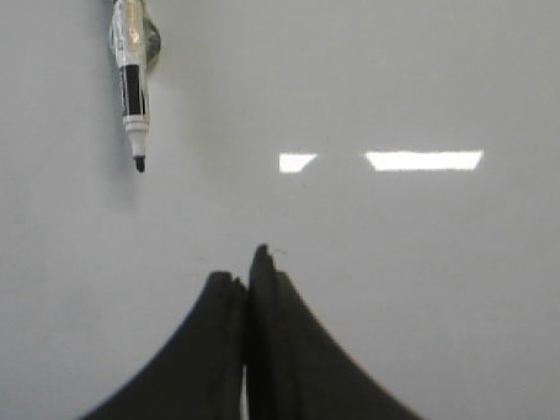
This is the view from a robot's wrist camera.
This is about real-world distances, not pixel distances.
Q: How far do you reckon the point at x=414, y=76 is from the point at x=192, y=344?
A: 0.303 m
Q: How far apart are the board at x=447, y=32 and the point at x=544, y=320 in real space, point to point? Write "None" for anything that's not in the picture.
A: 0.178 m
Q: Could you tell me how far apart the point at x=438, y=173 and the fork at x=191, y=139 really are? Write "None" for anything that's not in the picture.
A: None
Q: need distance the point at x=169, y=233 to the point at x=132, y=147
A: 0.057 m
